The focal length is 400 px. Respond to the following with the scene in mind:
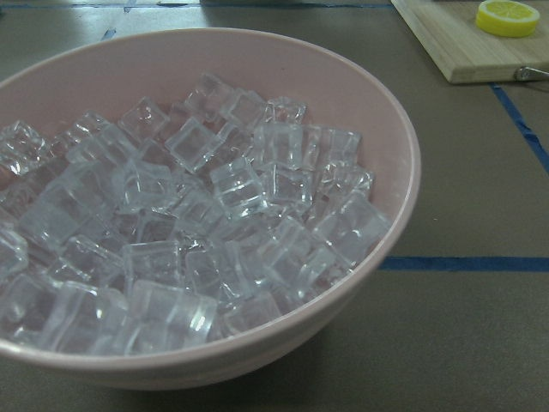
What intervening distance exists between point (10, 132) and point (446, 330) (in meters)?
0.24

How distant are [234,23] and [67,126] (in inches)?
12.43

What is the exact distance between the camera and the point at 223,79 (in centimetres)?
23.9

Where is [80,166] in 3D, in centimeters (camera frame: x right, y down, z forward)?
(-9.3, -2.0, 19.1)

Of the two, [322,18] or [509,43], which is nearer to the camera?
[509,43]

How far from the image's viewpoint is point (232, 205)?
19.0 cm

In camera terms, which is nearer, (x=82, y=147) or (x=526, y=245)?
(x=82, y=147)

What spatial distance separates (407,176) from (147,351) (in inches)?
4.41

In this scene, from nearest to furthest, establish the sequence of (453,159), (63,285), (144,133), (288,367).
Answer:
(63,285)
(288,367)
(144,133)
(453,159)

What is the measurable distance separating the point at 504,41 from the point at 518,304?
0.988 feet

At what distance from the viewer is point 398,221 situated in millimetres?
134

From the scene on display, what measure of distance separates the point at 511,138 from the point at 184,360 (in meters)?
0.32

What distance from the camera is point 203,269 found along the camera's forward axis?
0.533 ft

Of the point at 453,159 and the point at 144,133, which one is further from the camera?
the point at 453,159

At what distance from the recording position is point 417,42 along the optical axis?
435 millimetres

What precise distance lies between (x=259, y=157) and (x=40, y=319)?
126 millimetres

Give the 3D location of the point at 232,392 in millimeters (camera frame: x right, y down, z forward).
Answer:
(-20, 87, 188)

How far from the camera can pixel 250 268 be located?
0.538 feet

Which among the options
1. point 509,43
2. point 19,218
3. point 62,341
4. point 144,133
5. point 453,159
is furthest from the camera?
point 509,43

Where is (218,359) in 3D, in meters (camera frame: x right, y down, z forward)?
(-0.015, 0.041, 0.108)

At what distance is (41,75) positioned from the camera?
20.7cm

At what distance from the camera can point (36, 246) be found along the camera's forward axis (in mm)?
161

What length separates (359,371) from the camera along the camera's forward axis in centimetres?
19.5
